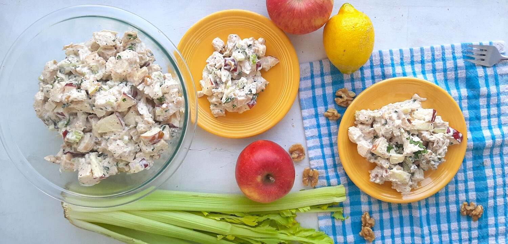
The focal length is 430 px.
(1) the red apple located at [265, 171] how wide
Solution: Maybe 2.9 inches.
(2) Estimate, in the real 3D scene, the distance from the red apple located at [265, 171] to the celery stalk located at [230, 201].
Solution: They're about 2.7 inches apart.
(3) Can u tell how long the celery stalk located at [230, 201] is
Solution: 13.1 inches end to end.
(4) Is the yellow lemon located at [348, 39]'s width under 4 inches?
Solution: yes
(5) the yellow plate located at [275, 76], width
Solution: Around 6.2 inches across.
